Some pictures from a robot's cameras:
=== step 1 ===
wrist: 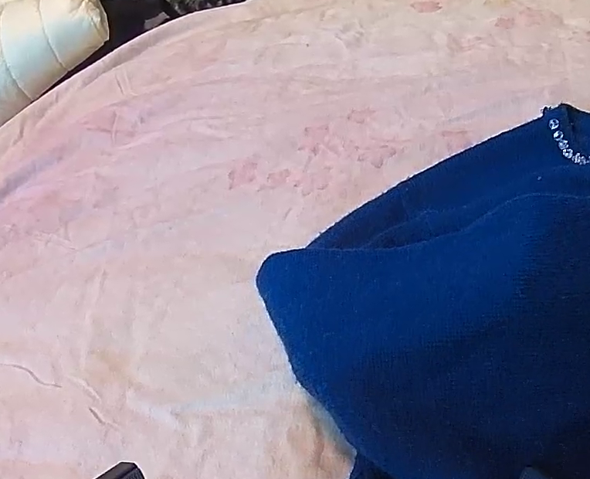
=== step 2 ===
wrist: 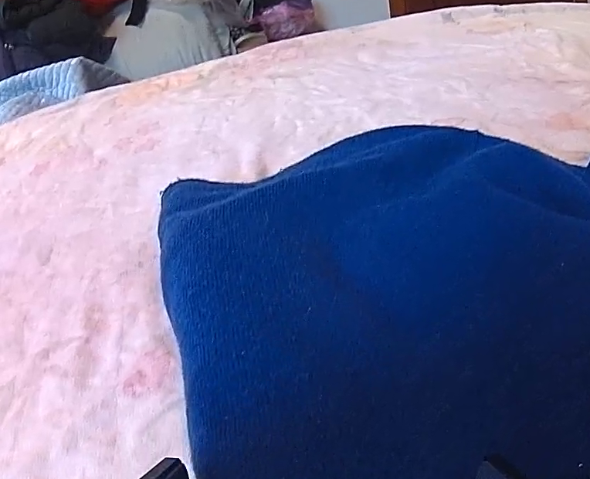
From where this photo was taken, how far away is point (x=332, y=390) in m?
0.154
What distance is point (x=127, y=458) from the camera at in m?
0.204
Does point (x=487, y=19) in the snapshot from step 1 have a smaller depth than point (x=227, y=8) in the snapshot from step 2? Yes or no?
Yes.
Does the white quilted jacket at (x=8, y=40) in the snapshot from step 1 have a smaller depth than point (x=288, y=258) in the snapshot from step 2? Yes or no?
No.
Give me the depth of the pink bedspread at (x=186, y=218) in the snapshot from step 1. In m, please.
0.323
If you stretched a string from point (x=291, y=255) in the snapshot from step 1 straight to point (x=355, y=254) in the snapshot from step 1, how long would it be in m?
0.025
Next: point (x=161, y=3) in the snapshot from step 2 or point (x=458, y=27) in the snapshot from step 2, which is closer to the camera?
point (x=458, y=27) in the snapshot from step 2
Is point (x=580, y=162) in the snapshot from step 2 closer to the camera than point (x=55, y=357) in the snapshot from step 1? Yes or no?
No.
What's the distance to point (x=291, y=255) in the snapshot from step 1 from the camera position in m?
0.212
